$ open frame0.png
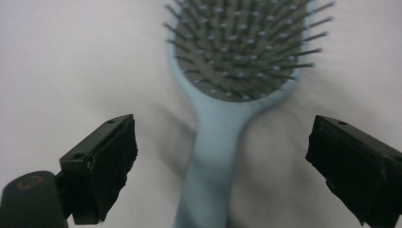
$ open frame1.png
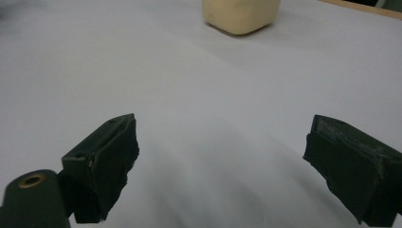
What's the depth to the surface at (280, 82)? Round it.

8 inches

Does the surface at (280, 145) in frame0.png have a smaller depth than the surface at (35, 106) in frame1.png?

Yes

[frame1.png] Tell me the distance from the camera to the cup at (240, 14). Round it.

9 inches

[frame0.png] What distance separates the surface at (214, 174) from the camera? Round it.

3 inches

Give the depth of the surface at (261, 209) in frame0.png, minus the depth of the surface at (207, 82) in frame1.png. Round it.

-3 inches

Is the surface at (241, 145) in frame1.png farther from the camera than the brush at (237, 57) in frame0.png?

Yes

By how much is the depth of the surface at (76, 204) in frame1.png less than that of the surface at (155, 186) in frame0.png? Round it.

2 inches

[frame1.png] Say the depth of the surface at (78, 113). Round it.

7 inches

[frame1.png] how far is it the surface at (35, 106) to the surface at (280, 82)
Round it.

9 inches

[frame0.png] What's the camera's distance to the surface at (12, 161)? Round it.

5 inches

